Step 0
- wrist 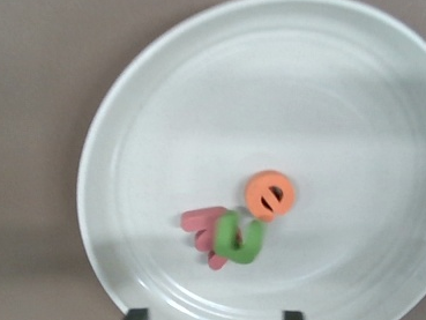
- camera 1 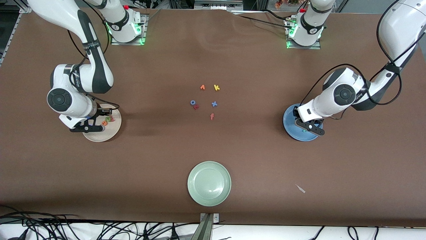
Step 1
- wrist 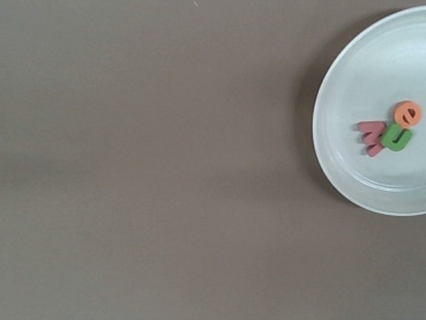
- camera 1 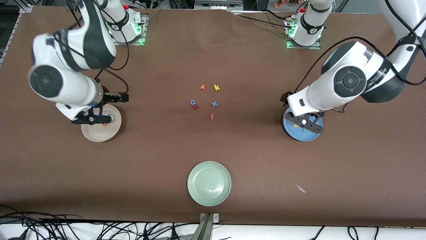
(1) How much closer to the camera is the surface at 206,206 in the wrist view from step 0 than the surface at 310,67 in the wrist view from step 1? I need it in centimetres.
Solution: 17.1 cm
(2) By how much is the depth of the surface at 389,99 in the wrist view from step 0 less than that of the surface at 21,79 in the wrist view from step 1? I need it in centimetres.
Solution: 20.3 cm
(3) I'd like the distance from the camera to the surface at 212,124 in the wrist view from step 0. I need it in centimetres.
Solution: 22.2 cm
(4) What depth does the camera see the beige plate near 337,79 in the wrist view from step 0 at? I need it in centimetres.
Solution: 21.7 cm
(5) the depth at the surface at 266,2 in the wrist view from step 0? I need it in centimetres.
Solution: 18.8 cm
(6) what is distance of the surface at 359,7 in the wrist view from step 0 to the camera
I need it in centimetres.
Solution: 19.0 cm
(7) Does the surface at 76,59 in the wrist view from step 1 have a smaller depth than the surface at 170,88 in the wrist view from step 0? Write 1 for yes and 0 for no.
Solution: 0
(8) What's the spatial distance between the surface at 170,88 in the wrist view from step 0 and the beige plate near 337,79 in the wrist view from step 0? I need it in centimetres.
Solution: 8.2 cm
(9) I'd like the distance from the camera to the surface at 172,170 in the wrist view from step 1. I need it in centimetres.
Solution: 45.0 cm
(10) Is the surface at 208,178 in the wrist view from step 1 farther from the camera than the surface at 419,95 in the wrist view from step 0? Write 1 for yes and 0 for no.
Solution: 1
